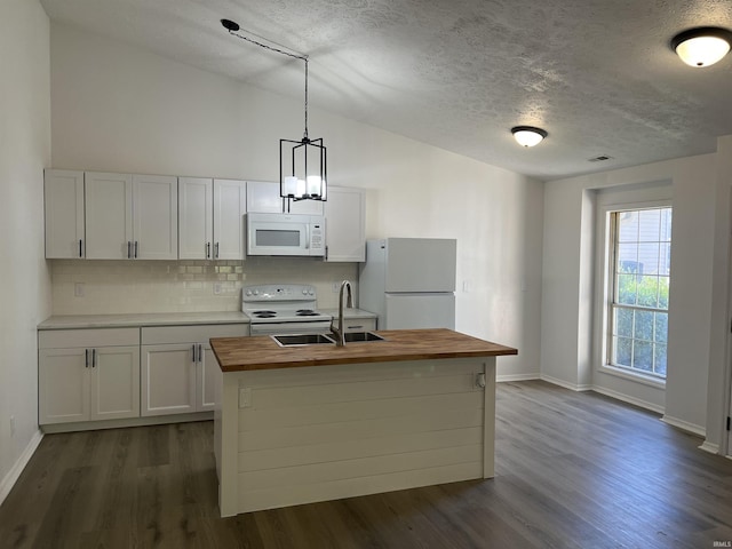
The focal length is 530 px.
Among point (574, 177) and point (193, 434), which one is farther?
point (574, 177)

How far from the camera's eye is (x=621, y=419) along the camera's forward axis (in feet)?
15.5

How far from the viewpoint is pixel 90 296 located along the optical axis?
4.66 metres

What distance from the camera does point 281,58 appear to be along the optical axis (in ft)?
14.3

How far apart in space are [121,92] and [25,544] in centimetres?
364

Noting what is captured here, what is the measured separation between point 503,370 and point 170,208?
12.9 ft

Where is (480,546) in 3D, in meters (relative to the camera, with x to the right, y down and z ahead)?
(0.56, 1.33, 2.61)

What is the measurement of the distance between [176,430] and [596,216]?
15.1ft

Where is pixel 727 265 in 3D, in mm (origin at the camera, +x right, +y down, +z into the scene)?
(2657, -63, 3920)

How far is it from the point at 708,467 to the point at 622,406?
4.90 feet

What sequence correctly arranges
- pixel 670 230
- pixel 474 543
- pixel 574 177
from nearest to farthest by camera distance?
1. pixel 474 543
2. pixel 670 230
3. pixel 574 177

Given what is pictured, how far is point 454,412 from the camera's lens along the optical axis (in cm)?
338

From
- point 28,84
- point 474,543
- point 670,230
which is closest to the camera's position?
point 474,543

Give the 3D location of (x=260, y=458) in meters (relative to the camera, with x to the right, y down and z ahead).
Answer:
(-0.59, 1.02, 2.97)

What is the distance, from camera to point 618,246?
18.3ft

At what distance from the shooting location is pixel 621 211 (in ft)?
17.9

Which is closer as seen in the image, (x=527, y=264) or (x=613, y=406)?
(x=613, y=406)

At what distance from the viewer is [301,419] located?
305cm

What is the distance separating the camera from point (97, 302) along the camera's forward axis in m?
4.68

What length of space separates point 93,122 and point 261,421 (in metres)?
3.24

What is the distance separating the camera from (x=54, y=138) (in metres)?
4.54

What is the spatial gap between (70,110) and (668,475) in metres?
5.37

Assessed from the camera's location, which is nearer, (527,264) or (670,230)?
(670,230)
